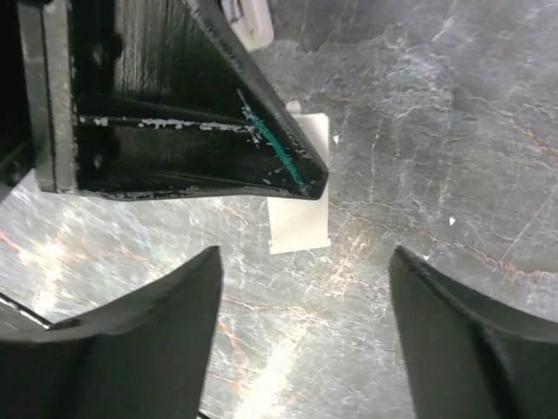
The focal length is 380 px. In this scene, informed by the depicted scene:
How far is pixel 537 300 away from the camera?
18.6 centimetres

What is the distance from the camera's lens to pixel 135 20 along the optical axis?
9.6 cm

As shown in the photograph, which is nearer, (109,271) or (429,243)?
(429,243)

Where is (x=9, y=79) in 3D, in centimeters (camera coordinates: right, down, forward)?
(-6.1, -2.9, 9.0)

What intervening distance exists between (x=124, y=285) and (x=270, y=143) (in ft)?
0.61

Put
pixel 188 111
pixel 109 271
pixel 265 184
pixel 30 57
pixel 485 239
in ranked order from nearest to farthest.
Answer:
1. pixel 30 57
2. pixel 188 111
3. pixel 265 184
4. pixel 485 239
5. pixel 109 271

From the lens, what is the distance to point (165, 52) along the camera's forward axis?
0.334ft

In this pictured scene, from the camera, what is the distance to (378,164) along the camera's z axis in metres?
0.19

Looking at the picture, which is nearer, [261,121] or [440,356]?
[440,356]

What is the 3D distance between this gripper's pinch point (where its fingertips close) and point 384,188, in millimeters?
66

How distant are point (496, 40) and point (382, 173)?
0.08 metres

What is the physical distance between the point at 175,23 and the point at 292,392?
0.23 metres

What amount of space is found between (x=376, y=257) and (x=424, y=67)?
0.10m

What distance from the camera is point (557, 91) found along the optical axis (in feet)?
0.51

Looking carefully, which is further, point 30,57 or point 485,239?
point 485,239

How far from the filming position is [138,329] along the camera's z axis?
0.259ft

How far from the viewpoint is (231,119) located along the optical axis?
115 mm

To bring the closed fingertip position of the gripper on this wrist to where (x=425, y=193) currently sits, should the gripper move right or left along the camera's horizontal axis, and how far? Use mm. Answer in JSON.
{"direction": "right", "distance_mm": 63}

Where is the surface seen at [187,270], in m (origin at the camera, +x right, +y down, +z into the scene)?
(-0.027, 0.019, 0.118)

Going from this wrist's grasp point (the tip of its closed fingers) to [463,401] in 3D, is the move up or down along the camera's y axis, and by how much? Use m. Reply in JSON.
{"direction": "down", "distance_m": 0.024}

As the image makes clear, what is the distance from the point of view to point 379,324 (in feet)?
0.71

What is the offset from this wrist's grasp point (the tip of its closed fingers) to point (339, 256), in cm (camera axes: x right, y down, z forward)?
(2.3, 0.9, 6.0)

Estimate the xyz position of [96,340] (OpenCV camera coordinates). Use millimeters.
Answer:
(-30, 22, 65)

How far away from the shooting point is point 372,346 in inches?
8.74

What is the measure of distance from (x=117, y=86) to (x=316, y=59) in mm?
106

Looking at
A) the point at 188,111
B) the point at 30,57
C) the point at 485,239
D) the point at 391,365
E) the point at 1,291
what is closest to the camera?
the point at 30,57

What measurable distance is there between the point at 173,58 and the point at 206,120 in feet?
0.06
